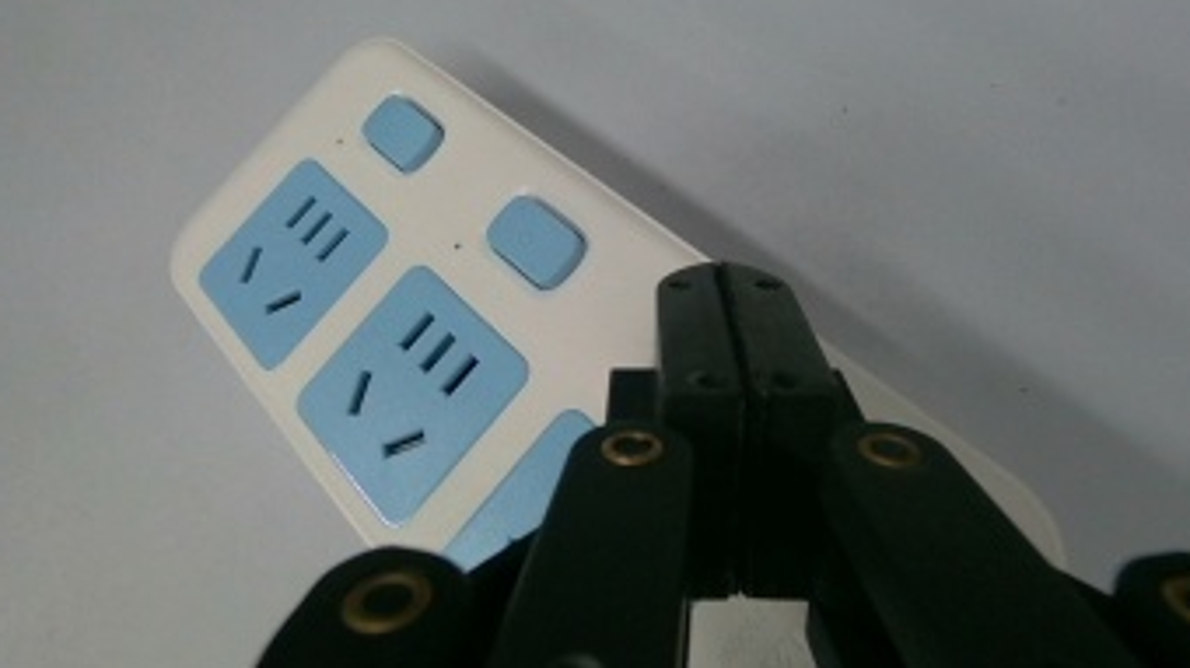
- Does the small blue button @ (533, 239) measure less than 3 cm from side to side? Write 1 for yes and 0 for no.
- 1
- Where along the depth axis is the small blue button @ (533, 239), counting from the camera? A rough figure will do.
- 13 cm
